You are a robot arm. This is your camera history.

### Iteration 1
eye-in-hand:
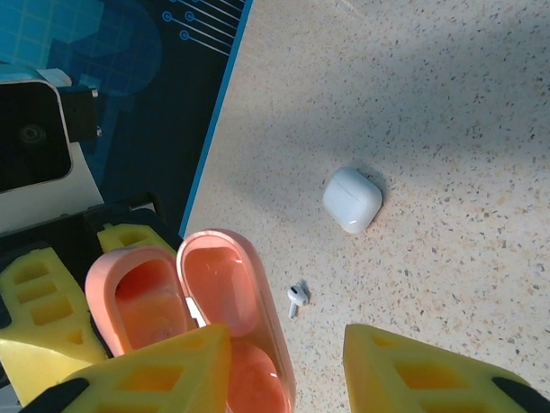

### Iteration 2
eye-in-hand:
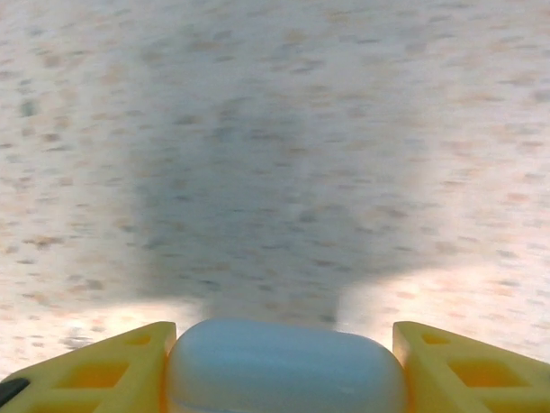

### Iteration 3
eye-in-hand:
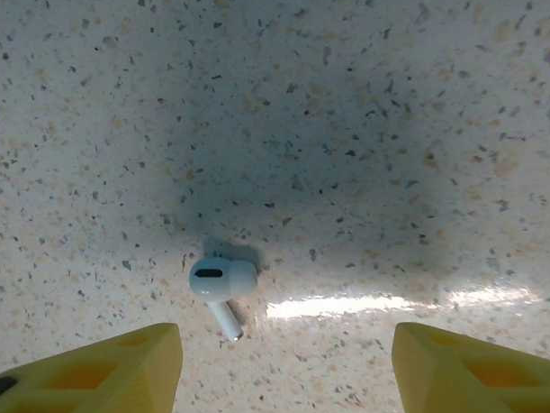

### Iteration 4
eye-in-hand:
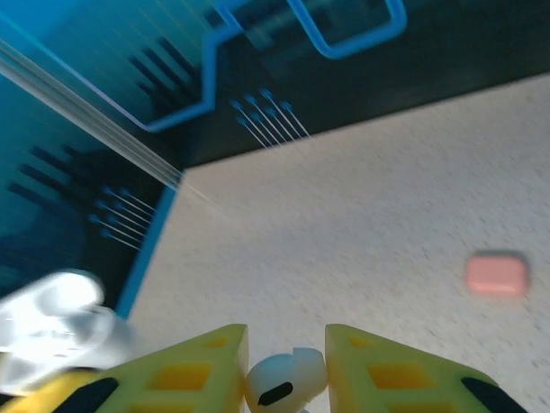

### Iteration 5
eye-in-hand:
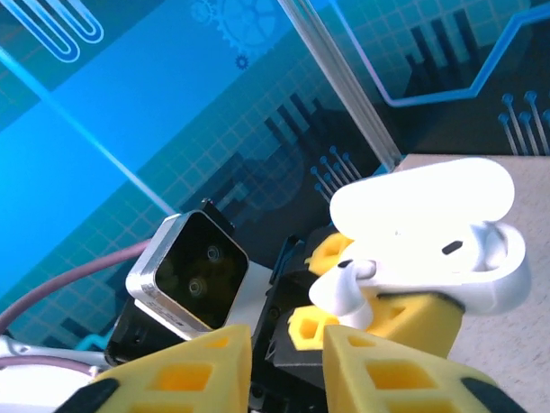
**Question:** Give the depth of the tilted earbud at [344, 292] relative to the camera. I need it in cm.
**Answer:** 11.5 cm.

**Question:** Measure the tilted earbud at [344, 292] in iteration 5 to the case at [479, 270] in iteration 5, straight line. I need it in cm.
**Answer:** 4.1 cm.

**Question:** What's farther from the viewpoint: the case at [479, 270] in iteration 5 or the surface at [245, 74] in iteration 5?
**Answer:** The surface at [245, 74] in iteration 5.

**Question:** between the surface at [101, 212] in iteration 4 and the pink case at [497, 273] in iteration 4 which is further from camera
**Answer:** The surface at [101, 212] in iteration 4.

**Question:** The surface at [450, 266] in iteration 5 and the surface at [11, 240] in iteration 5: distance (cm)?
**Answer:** 72.8 cm.

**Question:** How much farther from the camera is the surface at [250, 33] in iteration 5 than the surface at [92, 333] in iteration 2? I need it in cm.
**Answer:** 63.7 cm.

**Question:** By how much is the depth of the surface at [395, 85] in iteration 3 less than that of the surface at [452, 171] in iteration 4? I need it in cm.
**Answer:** 38.8 cm.

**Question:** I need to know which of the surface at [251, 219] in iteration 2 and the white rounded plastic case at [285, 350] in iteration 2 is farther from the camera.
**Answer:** The surface at [251, 219] in iteration 2.

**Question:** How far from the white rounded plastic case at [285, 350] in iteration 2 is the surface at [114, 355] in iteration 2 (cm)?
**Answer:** 3.5 cm.

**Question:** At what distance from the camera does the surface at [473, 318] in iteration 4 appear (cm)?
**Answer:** 38.4 cm.

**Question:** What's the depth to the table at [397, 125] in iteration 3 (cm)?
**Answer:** 10.2 cm.

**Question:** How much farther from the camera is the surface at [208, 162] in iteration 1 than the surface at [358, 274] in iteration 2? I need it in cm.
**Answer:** 56.2 cm.

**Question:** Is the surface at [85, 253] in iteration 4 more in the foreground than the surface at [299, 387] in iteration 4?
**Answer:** No.

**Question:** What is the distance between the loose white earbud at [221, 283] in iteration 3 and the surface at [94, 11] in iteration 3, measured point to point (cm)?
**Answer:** 9.7 cm.

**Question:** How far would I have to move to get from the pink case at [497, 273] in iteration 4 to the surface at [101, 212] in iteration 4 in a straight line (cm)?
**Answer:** 77.9 cm.

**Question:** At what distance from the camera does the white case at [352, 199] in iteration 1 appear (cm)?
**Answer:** 28.4 cm.

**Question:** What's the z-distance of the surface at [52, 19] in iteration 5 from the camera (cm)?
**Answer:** 59.7 cm.

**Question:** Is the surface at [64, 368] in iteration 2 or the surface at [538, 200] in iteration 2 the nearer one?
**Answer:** The surface at [64, 368] in iteration 2.

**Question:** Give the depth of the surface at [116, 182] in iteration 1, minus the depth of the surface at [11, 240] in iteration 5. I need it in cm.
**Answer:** 9.4 cm.

